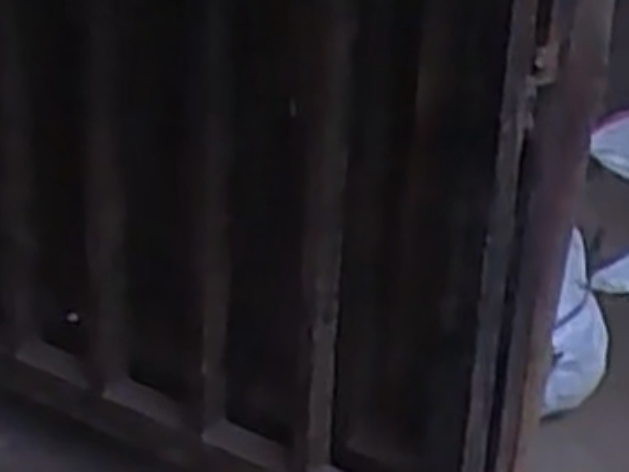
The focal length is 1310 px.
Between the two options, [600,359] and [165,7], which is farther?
[600,359]

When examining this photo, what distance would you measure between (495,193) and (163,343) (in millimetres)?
348

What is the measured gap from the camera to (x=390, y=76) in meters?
0.883

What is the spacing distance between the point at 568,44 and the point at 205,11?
0.251m

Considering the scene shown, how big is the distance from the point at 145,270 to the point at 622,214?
2.437 feet

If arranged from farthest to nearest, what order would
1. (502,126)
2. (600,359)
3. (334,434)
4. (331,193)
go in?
(600,359) → (334,434) → (331,193) → (502,126)

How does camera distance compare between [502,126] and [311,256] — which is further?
[311,256]

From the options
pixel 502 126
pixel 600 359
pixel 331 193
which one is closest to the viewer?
pixel 502 126

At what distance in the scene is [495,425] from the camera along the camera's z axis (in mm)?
871

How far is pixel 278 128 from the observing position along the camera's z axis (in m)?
0.874

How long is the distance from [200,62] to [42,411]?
370 millimetres

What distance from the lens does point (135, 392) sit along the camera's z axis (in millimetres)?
1050

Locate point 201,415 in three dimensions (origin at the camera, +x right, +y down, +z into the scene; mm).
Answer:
(-86, 138, 1013)

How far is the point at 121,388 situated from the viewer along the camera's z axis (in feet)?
3.449

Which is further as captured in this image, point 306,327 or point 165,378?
point 165,378

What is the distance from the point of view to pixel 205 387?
39.29 inches

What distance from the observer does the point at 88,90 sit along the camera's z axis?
3.267ft

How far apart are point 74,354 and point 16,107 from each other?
204 mm

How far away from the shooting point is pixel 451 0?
0.811m

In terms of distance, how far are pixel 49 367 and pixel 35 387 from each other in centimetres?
1.9

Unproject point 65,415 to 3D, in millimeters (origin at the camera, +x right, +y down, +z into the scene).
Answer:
(-203, 147, 1087)

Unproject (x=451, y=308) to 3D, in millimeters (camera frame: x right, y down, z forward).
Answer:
(85, 45, 803)

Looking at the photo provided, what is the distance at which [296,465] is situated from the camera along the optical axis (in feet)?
3.179
